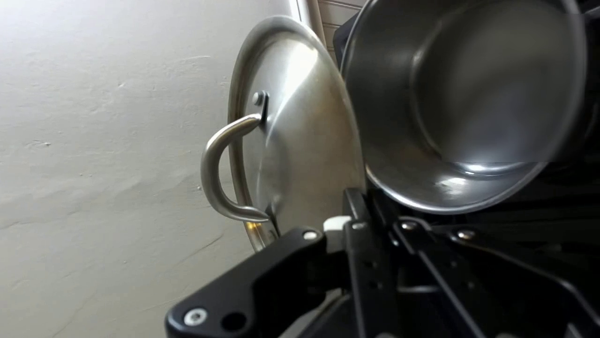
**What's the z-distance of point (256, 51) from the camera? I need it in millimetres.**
approximately 243 mm

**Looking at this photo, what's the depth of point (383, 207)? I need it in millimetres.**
approximately 146 mm

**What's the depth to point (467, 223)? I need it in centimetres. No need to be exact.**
approximately 36 cm

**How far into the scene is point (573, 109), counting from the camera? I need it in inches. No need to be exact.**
approximately 7 in

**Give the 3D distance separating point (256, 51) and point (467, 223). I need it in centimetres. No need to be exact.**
approximately 27 cm

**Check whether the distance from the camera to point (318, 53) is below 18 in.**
yep

